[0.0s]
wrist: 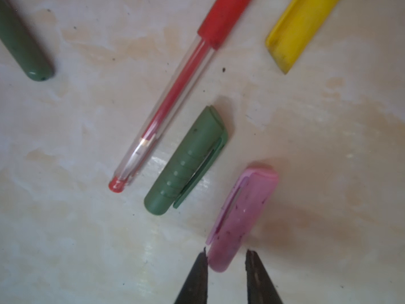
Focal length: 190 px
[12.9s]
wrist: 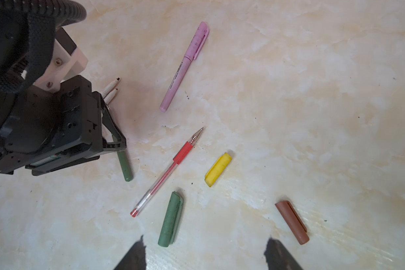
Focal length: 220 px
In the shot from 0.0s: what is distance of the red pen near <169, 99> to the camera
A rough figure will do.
~91 mm

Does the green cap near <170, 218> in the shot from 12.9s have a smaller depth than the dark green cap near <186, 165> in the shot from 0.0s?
no

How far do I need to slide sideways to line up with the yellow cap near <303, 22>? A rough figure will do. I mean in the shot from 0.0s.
right by 28 mm

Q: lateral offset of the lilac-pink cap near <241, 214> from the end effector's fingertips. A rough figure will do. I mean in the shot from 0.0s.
right by 9 mm

